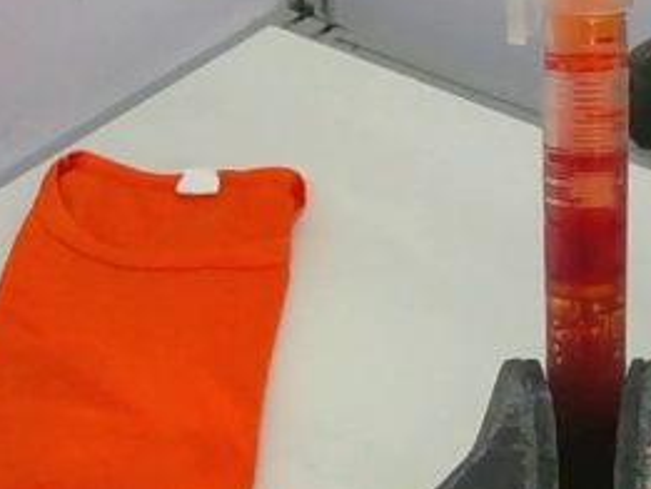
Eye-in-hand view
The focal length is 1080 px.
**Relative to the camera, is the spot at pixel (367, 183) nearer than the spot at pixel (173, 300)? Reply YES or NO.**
NO.

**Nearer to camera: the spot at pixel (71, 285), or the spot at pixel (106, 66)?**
spot at pixel (71, 285)

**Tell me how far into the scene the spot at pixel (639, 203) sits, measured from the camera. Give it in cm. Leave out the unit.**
71.6

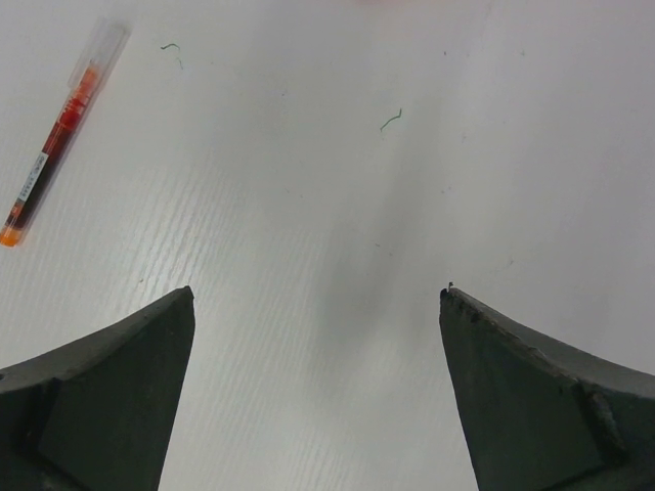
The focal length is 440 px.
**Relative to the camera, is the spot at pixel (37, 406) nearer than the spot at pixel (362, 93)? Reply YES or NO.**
YES.

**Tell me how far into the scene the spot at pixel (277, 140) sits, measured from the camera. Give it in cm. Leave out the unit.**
25.3

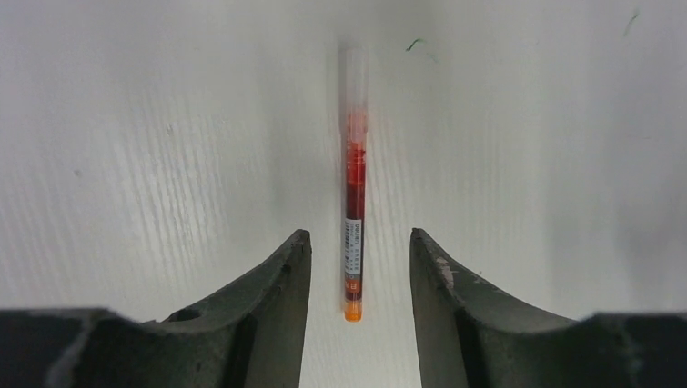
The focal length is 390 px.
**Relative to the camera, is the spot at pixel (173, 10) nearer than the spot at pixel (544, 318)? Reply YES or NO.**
NO.

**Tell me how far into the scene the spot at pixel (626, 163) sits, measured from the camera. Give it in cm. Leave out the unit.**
23.5

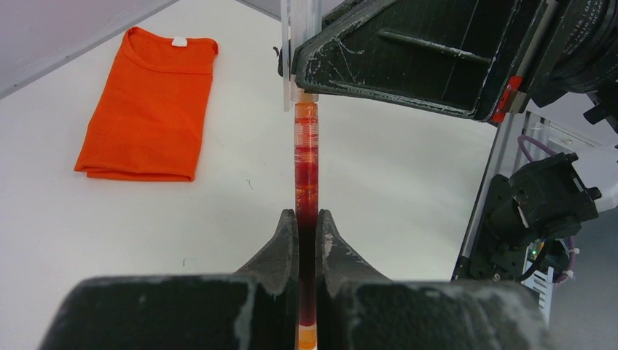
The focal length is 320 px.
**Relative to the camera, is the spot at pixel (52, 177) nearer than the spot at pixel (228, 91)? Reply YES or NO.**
YES.

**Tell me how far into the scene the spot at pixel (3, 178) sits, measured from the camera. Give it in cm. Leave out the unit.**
40.6

